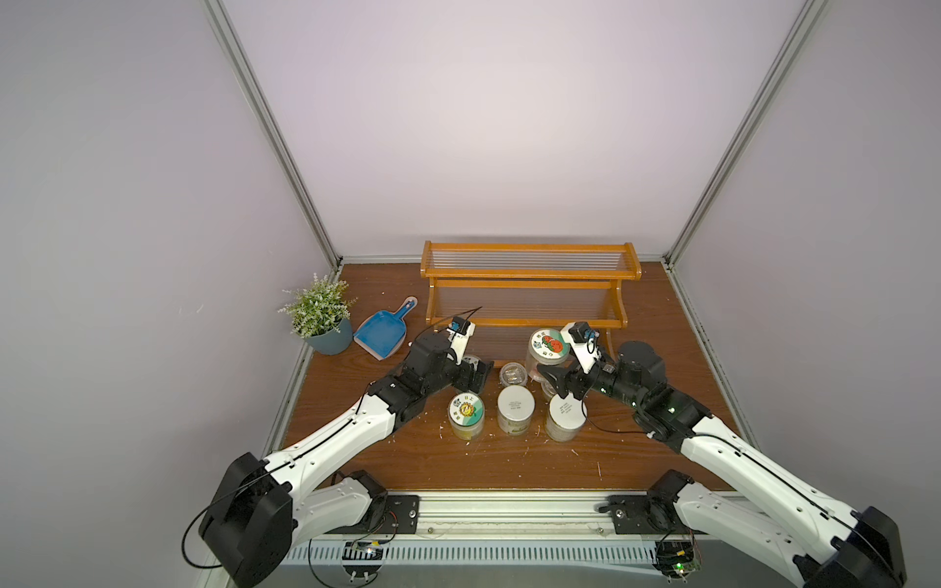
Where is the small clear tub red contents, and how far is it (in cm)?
(512, 373), 89.3 cm
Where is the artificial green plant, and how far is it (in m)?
(318, 307), 0.890 m
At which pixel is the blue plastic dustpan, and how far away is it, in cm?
(382, 333), 104.8 cm
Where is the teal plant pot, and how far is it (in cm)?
(334, 341), 91.5 cm
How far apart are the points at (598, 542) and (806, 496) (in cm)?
42.3
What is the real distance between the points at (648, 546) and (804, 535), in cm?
37.1
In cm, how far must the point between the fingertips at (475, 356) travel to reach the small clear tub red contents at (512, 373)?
12.6
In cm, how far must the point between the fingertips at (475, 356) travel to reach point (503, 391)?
10.3
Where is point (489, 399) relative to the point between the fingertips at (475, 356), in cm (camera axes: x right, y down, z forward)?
3.2, 9.9, 0.1
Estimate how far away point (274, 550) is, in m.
0.420
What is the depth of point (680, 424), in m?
0.534
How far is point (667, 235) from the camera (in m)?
1.190
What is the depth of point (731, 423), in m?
0.876
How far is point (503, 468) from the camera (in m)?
0.813
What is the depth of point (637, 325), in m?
1.095
